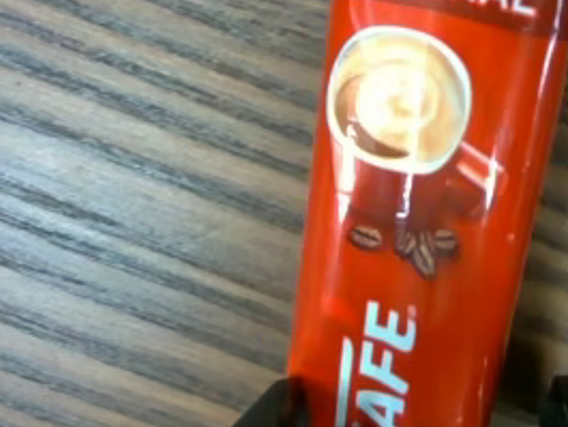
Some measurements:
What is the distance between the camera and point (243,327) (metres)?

0.106 metres

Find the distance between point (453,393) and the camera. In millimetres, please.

81 millimetres

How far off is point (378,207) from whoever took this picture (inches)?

3.0 inches

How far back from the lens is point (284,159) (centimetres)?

9.5 centimetres

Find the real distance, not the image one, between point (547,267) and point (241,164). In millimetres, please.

44 millimetres

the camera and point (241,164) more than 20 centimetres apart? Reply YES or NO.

NO

